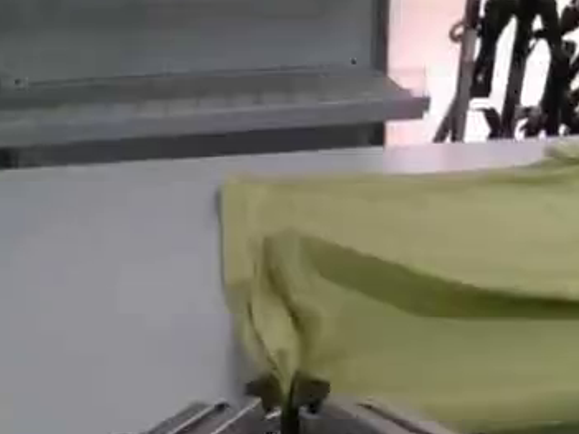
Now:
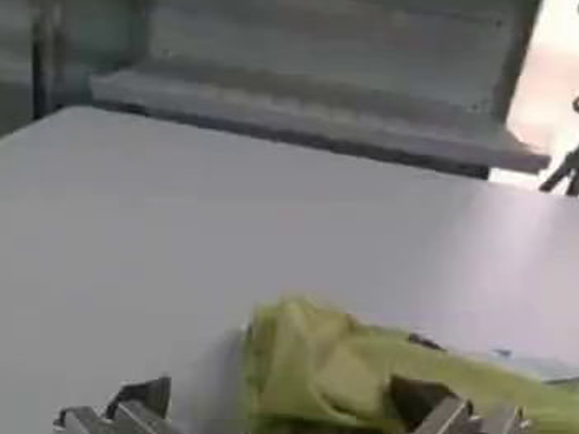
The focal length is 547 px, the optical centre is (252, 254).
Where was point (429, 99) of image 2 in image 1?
[306, 65]
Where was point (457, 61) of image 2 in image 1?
[323, 19]
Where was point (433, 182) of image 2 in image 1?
[268, 168]
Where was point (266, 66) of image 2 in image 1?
[128, 71]
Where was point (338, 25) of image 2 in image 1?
[191, 10]
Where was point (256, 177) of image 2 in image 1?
[38, 222]
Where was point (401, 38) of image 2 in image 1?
[259, 8]
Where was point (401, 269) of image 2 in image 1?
[185, 312]
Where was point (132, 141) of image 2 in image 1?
out of view
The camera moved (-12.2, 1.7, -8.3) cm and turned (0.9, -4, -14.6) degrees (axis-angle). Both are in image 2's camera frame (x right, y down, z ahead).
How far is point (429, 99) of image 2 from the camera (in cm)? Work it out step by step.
In image 1: (306, 65)
Lens distortion: small
Corrected for the turn = (306, 65) rotated by (-0.9, 4, 14.6) degrees = (389, 97)
Disparity in x = 389 - 429 = -40 px
Pixels from centre = 389 - 252 = 137 px
Depth = (focal length * move right - pixels from centre * move ahead) / disparity = (547 * (-12.2) - 137 * (-8.3)) / (-40) = (-6673.4 - (-1137.1)) / (-40) = -5536.3 / (-40) = 138.4 cm
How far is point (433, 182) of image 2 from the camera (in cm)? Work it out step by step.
In image 1: (268, 168)
Lens distortion: small
Corrected for the turn = (268, 168) rotated by (-0.9, 4, 14.6) degrees = (326, 188)
Disparity in x = 326 - 433 = -107 px
Pixels from centre = 326 - 252 = 74 px
Depth = (focal length * move right - pixels from centre * move ahead) / disparity = (547 * (-12.2) - 74 * (-8.3)) / (-107) = (-6673.4 - (-614.2)) / (-107) = -6059.2 / (-107) = 56.6 cm
